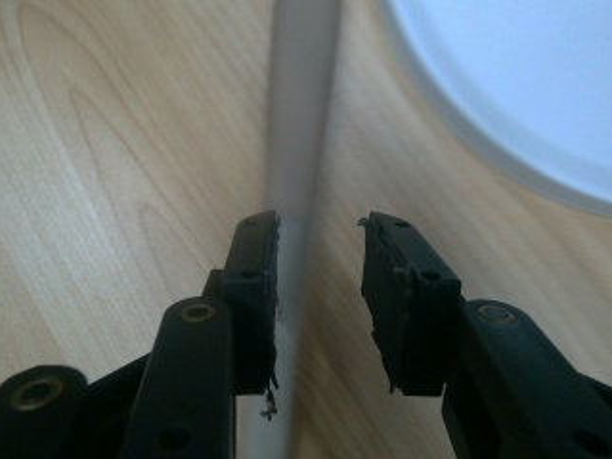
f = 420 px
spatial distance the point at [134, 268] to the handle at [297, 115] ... 3.1 in
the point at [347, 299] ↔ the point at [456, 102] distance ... 3.0 in
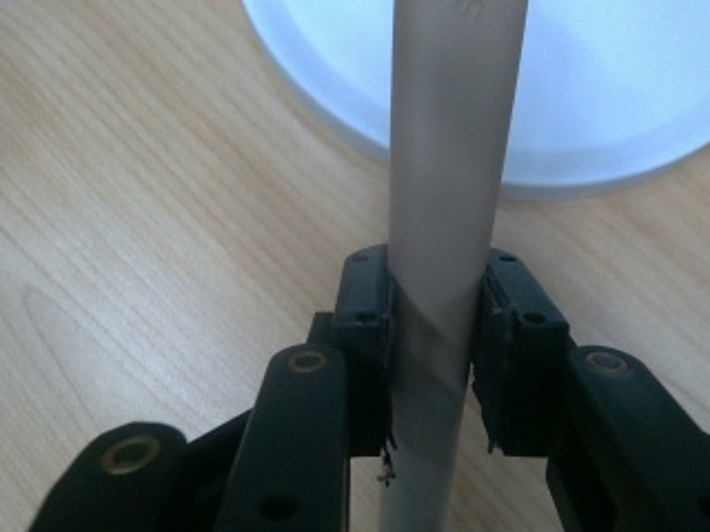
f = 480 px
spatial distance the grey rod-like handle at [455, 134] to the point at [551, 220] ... 3.9 in
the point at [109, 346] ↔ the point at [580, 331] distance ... 5.8 in
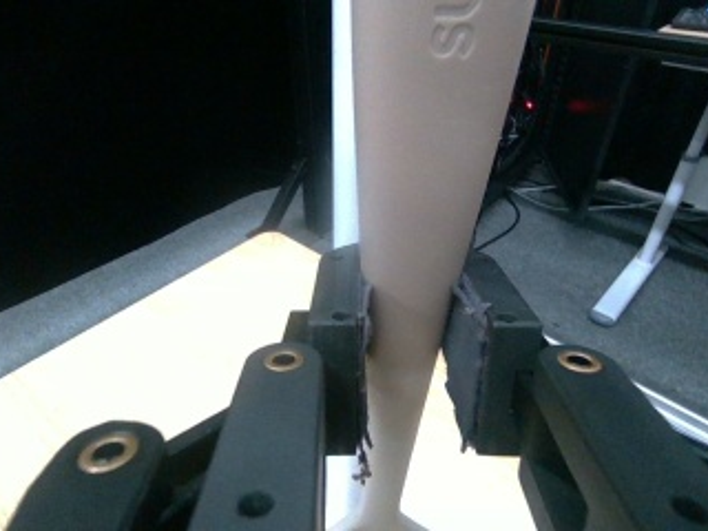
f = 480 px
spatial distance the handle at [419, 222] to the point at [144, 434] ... 2.0 in
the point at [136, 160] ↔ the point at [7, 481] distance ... 45.9 in
